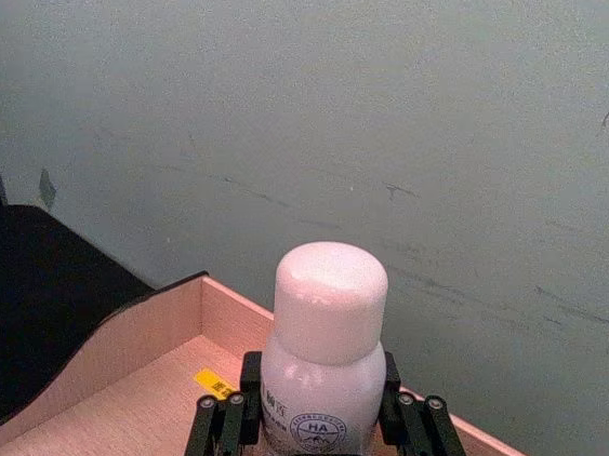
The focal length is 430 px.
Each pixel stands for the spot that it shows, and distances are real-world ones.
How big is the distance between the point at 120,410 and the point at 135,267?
335 millimetres

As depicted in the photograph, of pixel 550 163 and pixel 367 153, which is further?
pixel 367 153

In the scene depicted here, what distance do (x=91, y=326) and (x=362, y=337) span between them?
43.9cm

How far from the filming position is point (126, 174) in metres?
0.53

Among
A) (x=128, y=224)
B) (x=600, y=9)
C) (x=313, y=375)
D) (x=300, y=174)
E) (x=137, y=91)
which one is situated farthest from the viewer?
(x=128, y=224)

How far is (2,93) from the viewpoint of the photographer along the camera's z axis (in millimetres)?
705

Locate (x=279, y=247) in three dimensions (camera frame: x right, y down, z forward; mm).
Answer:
(-23, 18, 390)

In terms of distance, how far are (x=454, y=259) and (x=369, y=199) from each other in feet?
0.24

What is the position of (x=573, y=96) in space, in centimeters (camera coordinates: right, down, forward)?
(13.9, -6.8, 22.1)

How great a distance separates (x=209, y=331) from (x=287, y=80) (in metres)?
0.21

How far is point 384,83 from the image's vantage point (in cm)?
28.3

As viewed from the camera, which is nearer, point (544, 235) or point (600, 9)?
point (600, 9)

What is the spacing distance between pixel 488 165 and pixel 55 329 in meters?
0.46

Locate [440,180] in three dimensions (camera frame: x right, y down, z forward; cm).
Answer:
(8.8, -3.1, 27.8)

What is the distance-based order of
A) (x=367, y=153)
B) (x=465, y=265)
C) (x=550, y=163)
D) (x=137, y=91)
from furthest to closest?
(x=137, y=91) > (x=367, y=153) > (x=465, y=265) > (x=550, y=163)

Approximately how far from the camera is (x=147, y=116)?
0.46 meters

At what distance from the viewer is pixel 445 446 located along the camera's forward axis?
121mm

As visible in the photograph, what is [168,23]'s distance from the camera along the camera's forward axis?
15.78 inches

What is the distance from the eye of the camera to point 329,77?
0.31 meters

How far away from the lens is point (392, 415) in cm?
13.9

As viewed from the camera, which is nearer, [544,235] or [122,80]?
[544,235]

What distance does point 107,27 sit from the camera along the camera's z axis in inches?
18.30

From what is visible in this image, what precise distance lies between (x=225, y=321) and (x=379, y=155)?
16.7 centimetres
